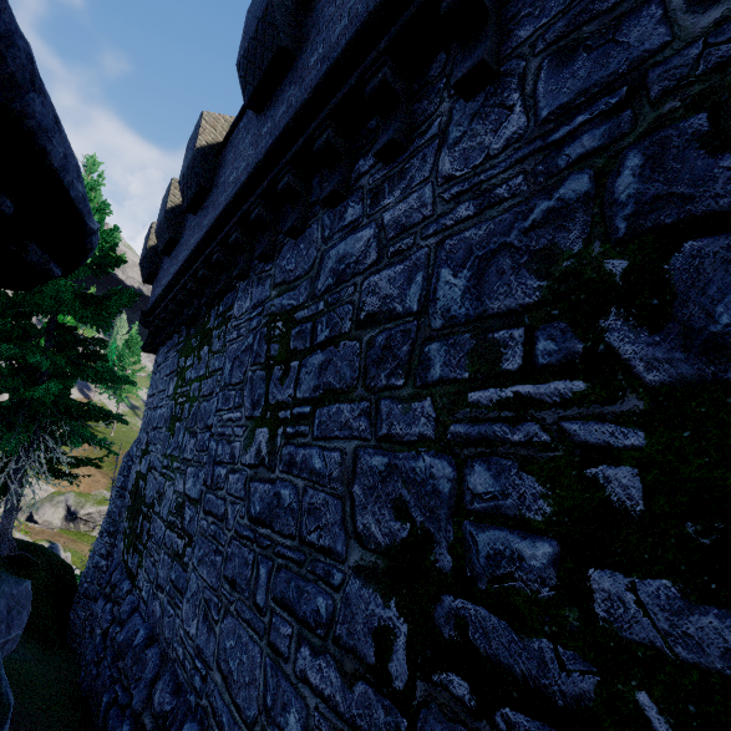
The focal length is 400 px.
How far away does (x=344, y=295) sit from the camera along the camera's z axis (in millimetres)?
4265

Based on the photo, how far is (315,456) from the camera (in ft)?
13.2

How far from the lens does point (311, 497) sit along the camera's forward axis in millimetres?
3922

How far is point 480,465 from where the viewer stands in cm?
249

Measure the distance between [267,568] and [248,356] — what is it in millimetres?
3117

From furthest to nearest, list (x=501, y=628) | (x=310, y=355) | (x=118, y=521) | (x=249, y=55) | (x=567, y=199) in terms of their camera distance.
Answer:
1. (x=118, y=521)
2. (x=249, y=55)
3. (x=310, y=355)
4. (x=567, y=199)
5. (x=501, y=628)

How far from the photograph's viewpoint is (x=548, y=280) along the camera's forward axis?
7.88 ft

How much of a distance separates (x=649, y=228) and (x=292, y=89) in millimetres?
5397

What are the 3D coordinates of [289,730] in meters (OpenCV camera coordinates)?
(-0.67, 3.19, 3.41)

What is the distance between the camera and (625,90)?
2.28 m

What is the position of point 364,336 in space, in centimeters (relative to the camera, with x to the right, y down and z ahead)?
(-2, -27, 380)

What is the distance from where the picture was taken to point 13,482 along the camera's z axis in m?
11.7

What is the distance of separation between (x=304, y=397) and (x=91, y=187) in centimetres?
1497

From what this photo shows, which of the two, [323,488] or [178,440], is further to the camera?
[178,440]

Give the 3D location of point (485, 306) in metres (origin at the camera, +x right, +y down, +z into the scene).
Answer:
(0.81, -0.39, 2.73)

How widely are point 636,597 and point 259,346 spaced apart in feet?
17.0

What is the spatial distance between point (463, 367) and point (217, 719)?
5.03 m

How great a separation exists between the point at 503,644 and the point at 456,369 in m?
1.63

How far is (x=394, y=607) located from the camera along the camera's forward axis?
2.79 m

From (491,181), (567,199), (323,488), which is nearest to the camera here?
(567,199)

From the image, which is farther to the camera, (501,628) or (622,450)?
(501,628)

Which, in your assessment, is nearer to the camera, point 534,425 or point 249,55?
point 534,425

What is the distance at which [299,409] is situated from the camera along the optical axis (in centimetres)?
452
